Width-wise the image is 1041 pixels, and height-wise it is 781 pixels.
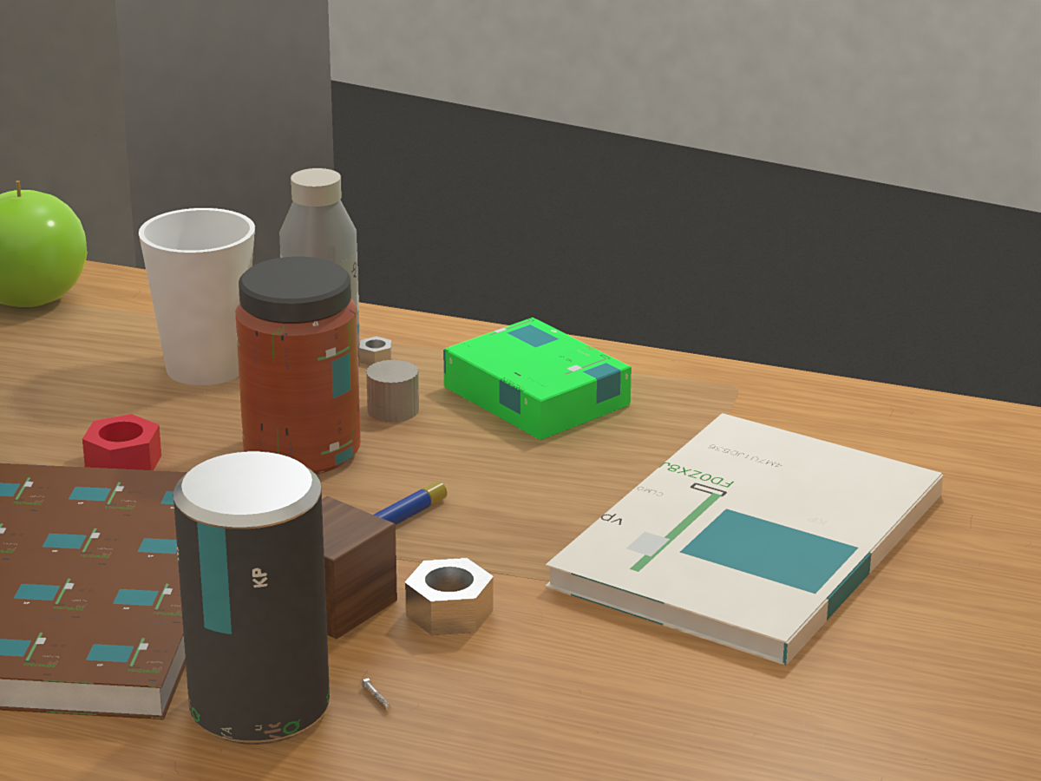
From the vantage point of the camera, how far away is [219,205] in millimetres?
2712

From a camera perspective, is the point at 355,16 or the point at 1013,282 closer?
the point at 1013,282

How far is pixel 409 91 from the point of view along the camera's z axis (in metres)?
4.457

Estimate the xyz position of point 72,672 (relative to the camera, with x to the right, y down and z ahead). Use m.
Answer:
(-0.210, 0.132, 1.044)

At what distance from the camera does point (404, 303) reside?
3557 mm

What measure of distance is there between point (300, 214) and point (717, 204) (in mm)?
2654

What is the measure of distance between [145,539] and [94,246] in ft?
4.708

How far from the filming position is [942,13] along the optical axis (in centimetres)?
385.7

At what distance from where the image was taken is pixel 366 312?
1.452 m

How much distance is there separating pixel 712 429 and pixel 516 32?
309.1cm

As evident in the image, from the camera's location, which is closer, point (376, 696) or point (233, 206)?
point (376, 696)

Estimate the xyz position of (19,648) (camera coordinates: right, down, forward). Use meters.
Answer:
(-0.239, 0.123, 1.062)

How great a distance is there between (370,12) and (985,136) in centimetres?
126.7

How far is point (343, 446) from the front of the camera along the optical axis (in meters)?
1.253

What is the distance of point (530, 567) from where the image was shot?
116.7 centimetres

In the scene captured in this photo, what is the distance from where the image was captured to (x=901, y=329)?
347.9 cm

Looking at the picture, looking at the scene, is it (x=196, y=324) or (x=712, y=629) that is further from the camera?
(x=196, y=324)
